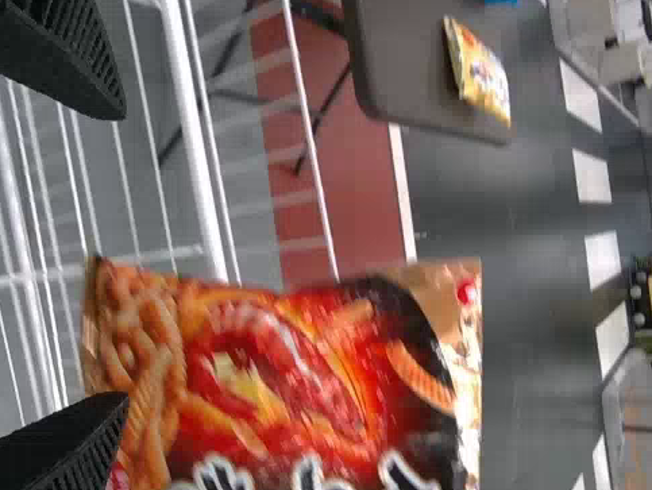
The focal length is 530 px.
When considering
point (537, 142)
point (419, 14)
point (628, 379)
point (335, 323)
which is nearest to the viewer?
point (335, 323)

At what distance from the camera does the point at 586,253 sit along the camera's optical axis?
17.223 feet

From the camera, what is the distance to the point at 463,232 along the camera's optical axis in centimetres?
310.1

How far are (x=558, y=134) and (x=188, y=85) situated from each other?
17.006ft

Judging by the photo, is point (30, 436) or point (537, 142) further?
point (537, 142)

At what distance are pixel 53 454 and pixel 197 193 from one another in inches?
9.79

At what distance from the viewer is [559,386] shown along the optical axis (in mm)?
4175

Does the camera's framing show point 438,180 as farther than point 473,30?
Yes

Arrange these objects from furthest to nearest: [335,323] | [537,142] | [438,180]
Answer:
[537,142], [438,180], [335,323]

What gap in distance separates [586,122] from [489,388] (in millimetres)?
3962

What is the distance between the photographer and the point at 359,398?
0.237 m

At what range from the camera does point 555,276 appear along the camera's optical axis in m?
4.397

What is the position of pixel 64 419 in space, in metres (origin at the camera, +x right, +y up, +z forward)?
(-0.072, -0.048, 0.146)

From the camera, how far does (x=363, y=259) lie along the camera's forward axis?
2.257 meters

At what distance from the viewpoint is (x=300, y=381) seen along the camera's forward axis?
242 mm

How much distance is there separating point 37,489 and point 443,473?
17.3 centimetres

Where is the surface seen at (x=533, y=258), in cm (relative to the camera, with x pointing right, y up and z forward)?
(158.9, -10.4, 402.0)

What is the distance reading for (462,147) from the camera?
10.507ft

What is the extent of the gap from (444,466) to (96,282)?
194 mm

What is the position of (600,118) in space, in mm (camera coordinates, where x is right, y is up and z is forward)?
(3347, 1555, 6400)

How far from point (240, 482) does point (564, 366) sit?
4.642 metres

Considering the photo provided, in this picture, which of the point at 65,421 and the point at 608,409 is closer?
the point at 65,421

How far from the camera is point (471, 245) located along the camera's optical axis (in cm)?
316.9
